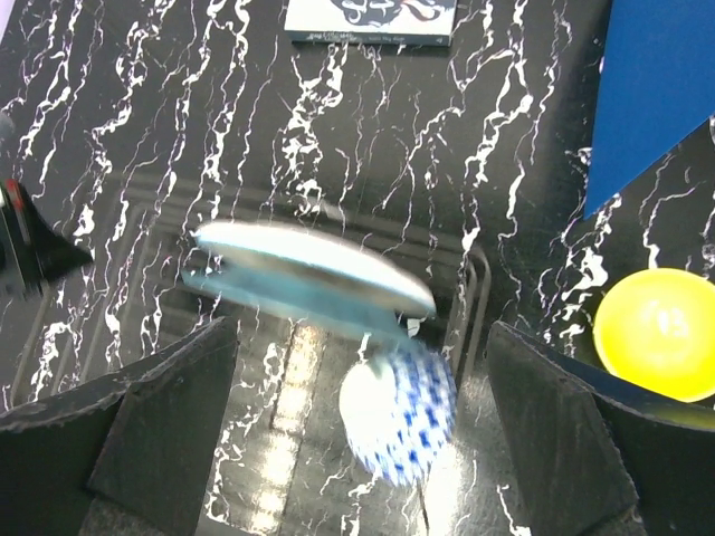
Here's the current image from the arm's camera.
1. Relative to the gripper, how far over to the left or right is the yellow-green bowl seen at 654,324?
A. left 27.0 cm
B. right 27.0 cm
B
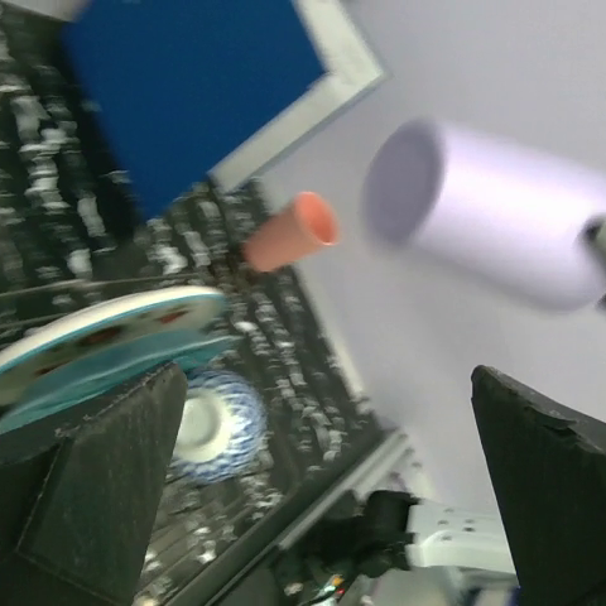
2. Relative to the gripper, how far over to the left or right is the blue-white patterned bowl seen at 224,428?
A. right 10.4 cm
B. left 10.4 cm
B
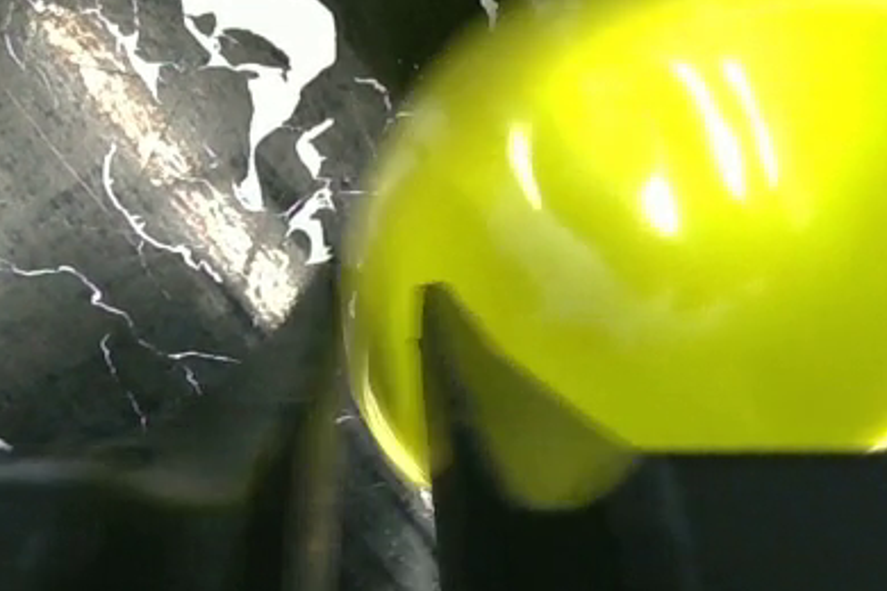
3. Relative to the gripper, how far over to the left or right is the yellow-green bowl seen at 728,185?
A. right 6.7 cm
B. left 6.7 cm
A
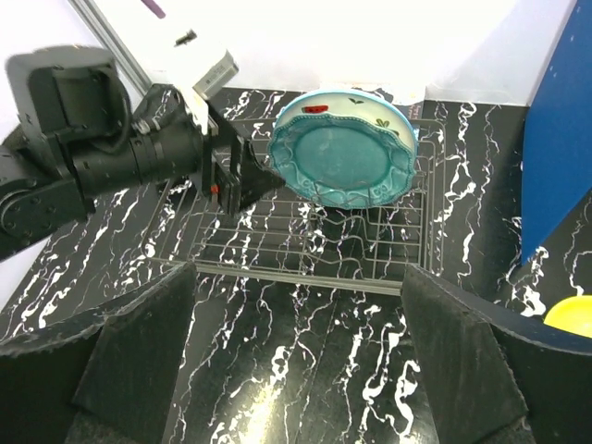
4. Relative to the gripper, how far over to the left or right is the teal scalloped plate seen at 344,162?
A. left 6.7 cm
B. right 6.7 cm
B
